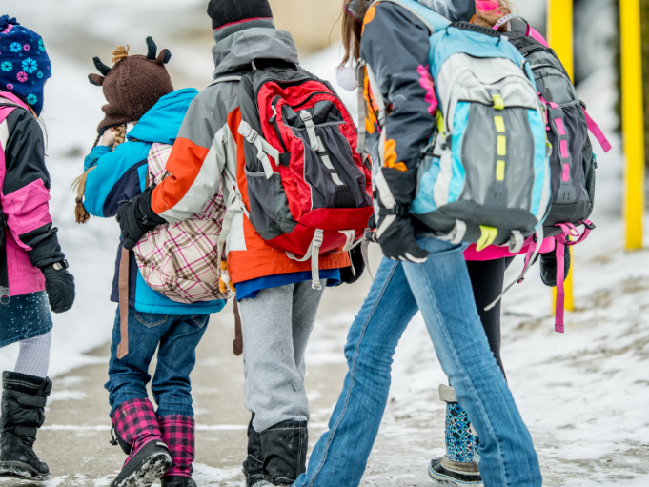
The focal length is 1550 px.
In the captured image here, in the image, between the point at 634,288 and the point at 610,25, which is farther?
the point at 610,25

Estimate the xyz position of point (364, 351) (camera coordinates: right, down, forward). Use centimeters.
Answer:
(12, 32, 463)

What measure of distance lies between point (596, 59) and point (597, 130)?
94.2 feet

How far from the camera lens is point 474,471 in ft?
18.0

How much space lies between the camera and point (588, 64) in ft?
110

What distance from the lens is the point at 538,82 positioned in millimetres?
5049

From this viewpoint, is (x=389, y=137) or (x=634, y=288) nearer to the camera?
(x=389, y=137)

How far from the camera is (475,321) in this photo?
4.37 m

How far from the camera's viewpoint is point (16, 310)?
6.03 m

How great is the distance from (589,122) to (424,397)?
3889 millimetres

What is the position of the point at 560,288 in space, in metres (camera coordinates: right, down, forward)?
(0.80, 0.15, 5.20)

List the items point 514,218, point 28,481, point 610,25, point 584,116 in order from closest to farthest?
point 514,218
point 584,116
point 28,481
point 610,25

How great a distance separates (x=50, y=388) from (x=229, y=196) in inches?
54.5

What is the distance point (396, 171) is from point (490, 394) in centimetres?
70

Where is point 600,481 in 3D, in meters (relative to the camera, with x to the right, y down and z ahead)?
(1.01, 0.87, 5.62)

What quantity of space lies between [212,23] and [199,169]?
29.7 inches

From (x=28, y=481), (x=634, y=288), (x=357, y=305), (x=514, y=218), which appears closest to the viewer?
(x=514, y=218)

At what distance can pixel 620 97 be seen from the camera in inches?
796

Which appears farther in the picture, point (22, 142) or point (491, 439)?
point (22, 142)

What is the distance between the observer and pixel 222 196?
5589 mm

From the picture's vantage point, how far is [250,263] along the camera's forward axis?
5.09 m

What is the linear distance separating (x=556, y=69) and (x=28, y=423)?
8.25 feet

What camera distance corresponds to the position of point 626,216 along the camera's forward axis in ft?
46.0
